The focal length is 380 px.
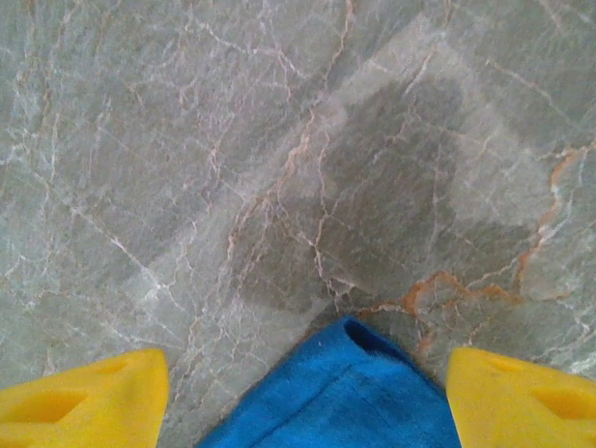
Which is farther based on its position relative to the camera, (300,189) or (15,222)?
(15,222)

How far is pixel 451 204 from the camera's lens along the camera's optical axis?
0.313 ft

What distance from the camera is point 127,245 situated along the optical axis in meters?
0.123

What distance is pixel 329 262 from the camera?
107mm

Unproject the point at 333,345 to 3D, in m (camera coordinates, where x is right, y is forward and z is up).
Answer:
(0.010, 0.106, -0.034)

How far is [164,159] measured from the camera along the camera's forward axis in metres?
0.112

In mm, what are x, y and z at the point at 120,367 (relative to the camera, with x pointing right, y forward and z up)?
(-38, 81, -31)

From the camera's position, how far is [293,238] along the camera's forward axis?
0.108 m

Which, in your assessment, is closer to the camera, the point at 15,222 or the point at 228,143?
the point at 228,143

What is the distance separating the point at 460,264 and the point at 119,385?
0.275 feet

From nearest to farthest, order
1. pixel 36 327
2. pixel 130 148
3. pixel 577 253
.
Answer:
pixel 577 253, pixel 130 148, pixel 36 327

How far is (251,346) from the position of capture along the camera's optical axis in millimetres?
120

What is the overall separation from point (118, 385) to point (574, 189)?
109mm

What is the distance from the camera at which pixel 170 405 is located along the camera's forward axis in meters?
0.135

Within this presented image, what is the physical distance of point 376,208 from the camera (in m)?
0.100

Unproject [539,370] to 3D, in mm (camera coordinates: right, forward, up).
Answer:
(50, 76, -30)

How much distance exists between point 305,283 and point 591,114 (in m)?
0.081

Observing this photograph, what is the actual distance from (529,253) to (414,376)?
0.046 meters

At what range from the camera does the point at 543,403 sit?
2.77 inches

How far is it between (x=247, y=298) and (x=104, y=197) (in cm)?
5.6

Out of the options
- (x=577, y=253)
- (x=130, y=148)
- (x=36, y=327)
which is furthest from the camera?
(x=36, y=327)

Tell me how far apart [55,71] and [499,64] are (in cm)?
12.4

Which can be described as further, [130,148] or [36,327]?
[36,327]
